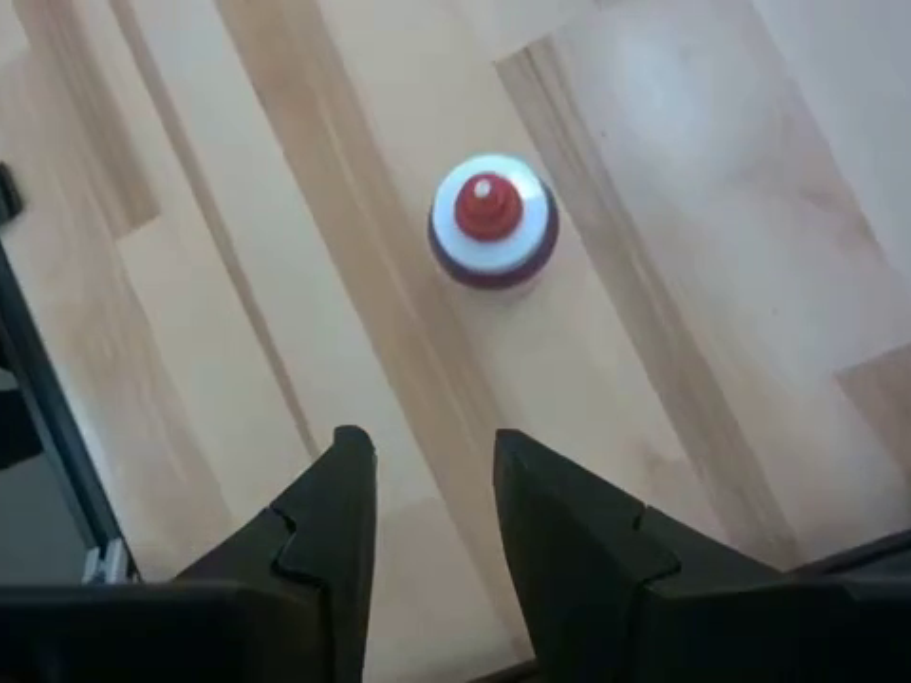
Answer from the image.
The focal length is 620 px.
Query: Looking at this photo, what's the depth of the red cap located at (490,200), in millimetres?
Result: around 141 mm
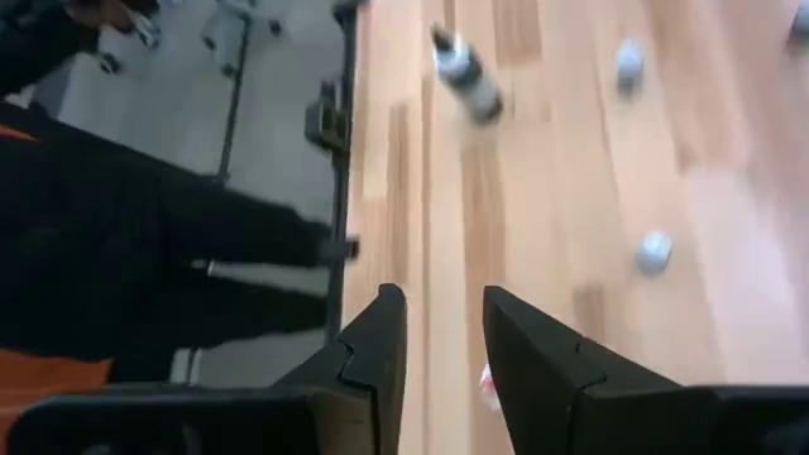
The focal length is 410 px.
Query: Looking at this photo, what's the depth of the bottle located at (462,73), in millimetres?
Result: around 340 mm
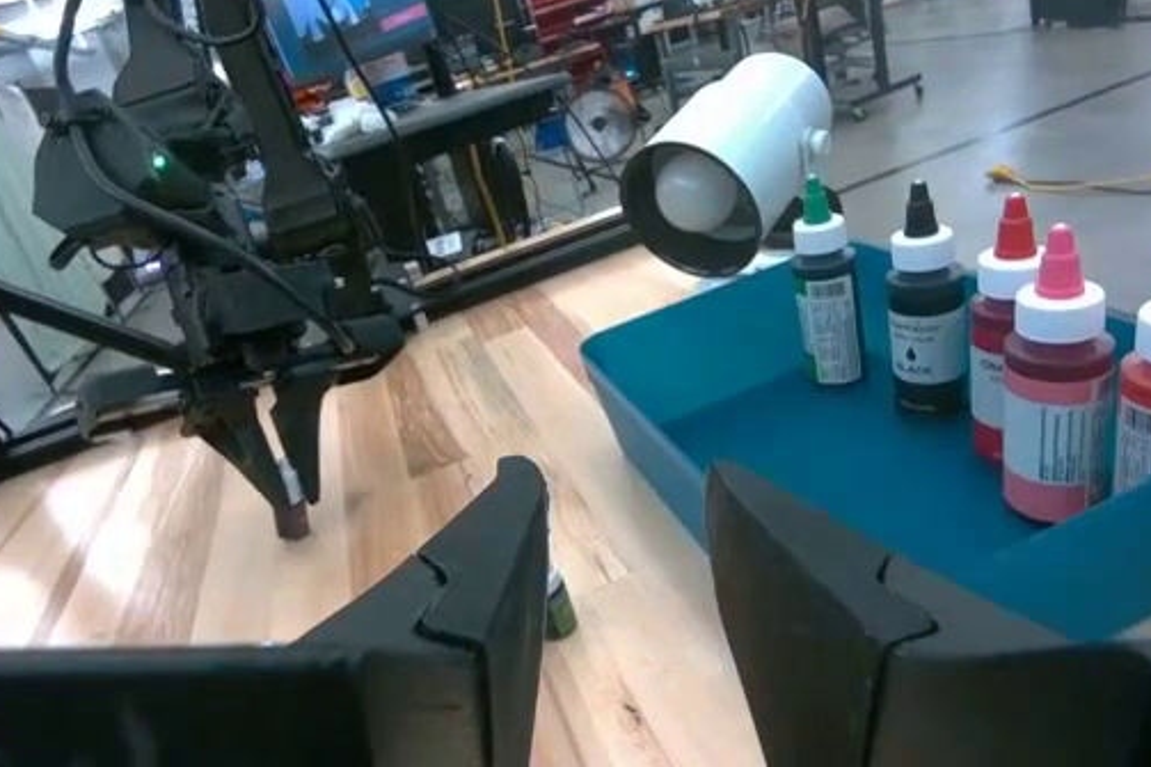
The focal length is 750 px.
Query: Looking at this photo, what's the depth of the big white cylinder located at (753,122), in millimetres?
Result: around 505 mm
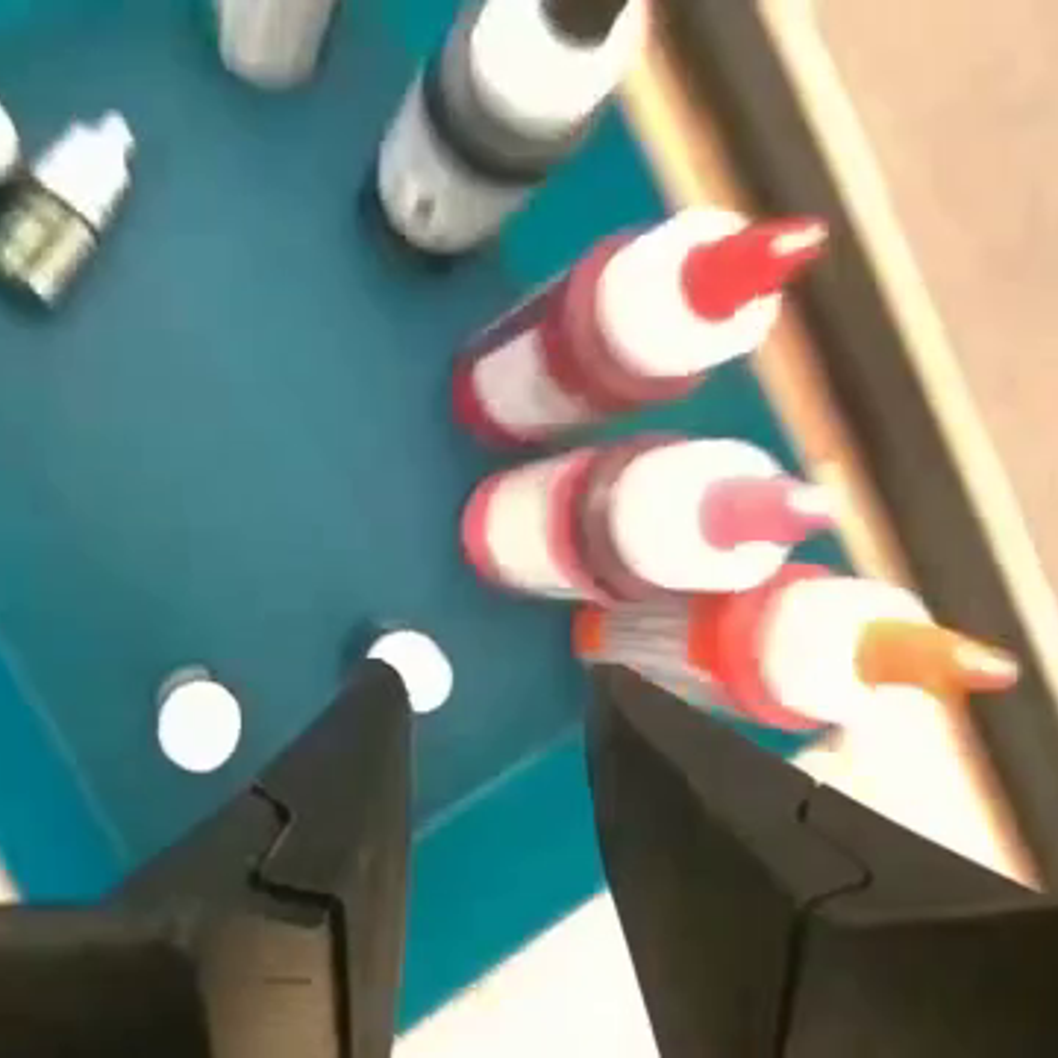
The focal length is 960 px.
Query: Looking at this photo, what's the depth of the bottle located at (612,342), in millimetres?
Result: around 184 mm
